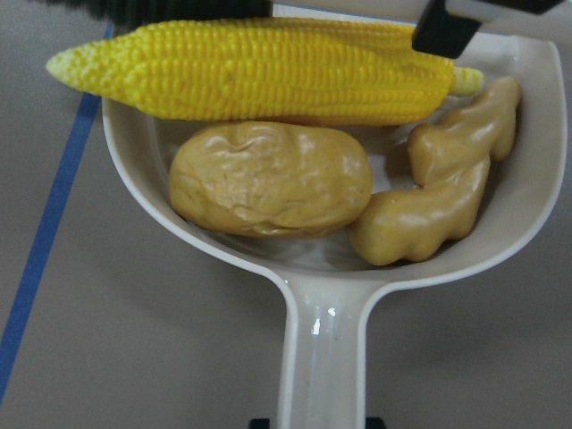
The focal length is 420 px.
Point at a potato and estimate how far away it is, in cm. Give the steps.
Pixel: (255, 179)
Edges: (169, 177), (371, 181)
Size in pixels = √((371 - 169)² + (181 - 177)²) = 202 px
Physical size ≈ 9.1 cm
Depth = focal length · physical size / size in pixels = 420 · 9.1 / 202 = 18.9 cm
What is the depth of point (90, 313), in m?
0.217
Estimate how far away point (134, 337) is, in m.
0.216
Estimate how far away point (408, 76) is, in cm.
20.0
